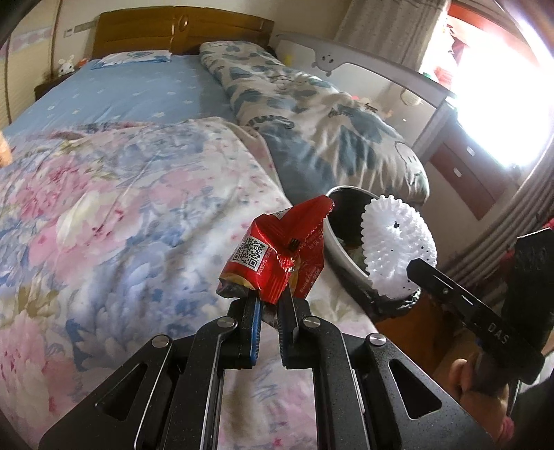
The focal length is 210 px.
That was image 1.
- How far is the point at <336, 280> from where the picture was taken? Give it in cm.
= 22.3
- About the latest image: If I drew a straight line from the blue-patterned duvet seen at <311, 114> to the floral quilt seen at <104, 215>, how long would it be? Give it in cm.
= 50.3
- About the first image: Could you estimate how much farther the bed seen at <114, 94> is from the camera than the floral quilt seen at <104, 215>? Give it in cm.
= 40.6
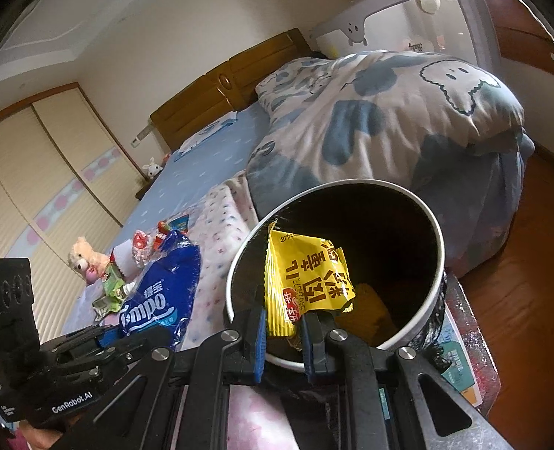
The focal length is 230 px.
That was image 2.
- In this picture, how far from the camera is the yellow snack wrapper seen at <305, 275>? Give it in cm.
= 10.4
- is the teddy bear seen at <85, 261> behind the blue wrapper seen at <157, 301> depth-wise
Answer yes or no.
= Yes
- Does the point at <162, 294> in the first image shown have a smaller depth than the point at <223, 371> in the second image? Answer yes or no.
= No
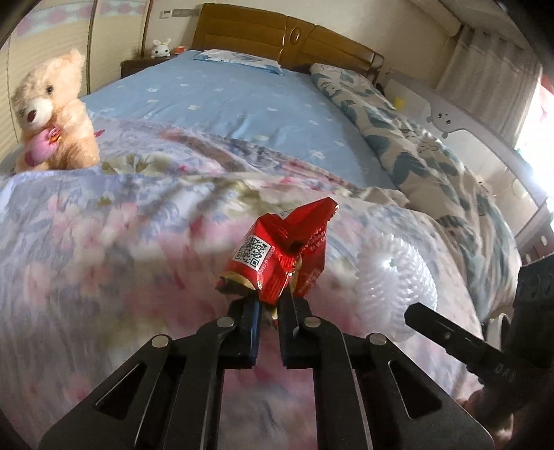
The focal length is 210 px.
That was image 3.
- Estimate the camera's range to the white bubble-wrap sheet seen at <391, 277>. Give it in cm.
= 13.0
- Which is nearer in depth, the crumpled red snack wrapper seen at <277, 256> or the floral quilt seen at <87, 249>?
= crumpled red snack wrapper
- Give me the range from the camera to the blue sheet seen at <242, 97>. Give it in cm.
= 68.3
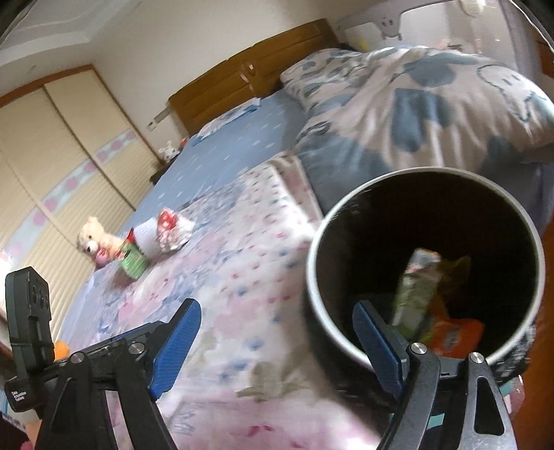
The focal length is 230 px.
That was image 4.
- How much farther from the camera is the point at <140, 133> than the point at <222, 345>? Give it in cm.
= 204.5
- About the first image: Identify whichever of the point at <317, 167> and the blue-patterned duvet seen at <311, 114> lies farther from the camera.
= blue-patterned duvet seen at <311, 114>
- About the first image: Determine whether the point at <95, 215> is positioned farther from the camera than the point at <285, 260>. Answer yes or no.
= Yes
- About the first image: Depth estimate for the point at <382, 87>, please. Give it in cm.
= 77.8
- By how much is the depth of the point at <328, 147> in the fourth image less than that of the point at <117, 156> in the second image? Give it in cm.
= 177.4
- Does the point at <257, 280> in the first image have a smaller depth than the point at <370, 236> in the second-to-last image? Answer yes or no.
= Yes
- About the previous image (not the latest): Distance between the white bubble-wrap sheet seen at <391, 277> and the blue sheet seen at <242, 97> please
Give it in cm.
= 77.6
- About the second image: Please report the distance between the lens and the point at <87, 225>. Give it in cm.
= 150.2
